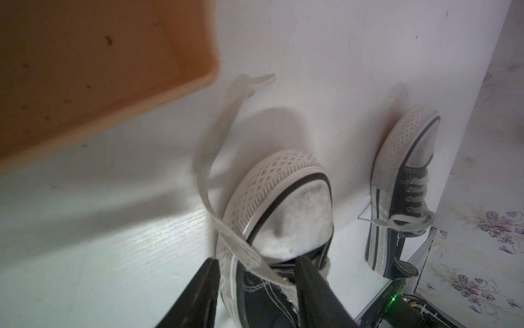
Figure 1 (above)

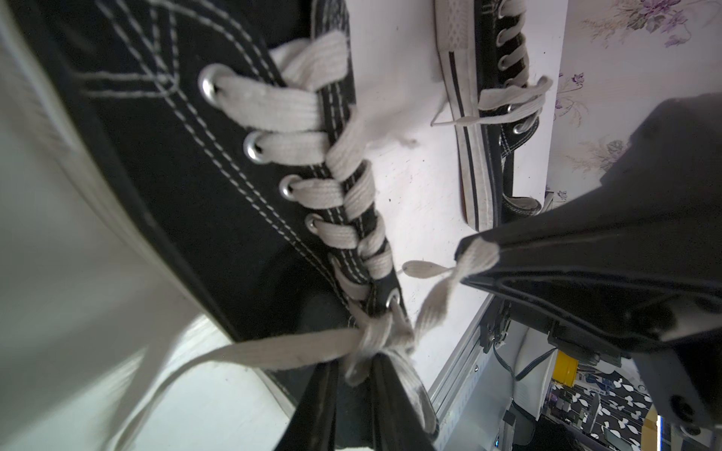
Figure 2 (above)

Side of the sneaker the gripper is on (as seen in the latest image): right
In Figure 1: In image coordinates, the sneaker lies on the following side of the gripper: right.
